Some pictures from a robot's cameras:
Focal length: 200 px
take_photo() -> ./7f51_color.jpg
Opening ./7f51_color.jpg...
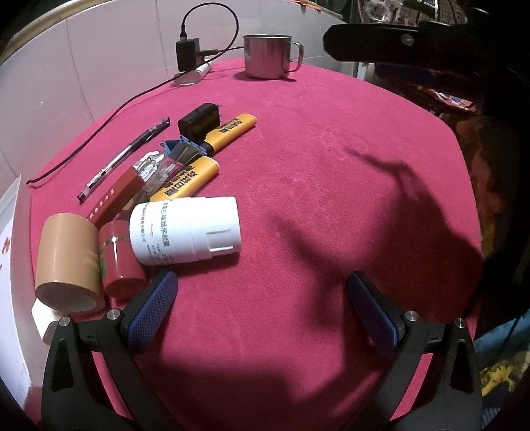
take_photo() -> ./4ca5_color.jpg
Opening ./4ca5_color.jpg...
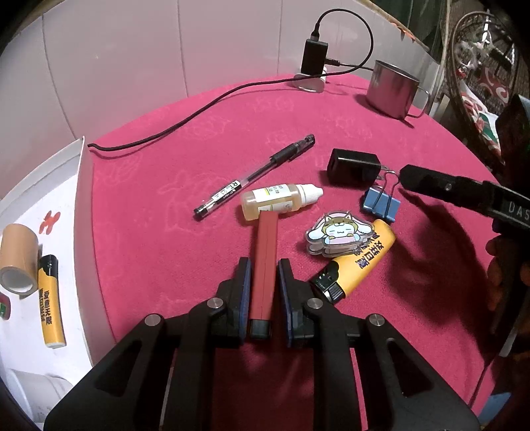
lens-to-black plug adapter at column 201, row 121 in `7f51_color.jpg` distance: 177 millimeters.
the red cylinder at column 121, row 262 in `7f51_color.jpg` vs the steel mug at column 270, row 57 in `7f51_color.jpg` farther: The steel mug.
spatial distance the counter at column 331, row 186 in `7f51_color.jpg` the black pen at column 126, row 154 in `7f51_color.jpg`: 210 millimeters.
